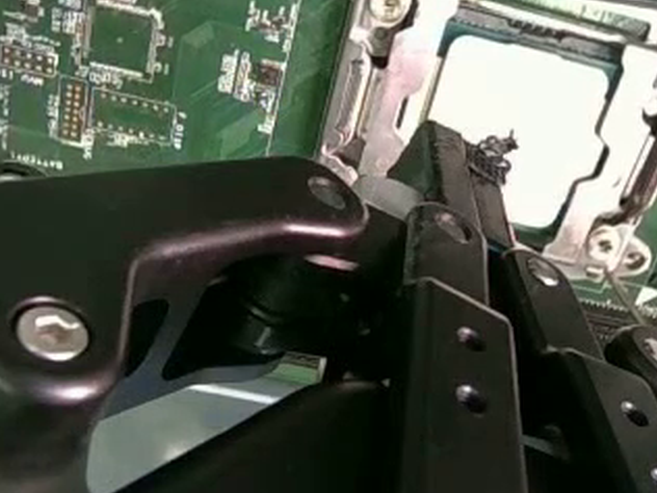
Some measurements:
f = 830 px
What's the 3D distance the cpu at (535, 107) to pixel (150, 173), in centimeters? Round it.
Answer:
12 centimeters
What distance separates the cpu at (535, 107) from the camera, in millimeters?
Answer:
188 millimeters
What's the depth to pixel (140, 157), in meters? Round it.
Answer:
0.21 meters
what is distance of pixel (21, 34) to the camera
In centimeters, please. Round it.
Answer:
19 centimeters
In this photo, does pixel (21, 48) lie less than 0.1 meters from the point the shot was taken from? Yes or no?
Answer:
no
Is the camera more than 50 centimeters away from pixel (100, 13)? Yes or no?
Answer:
no
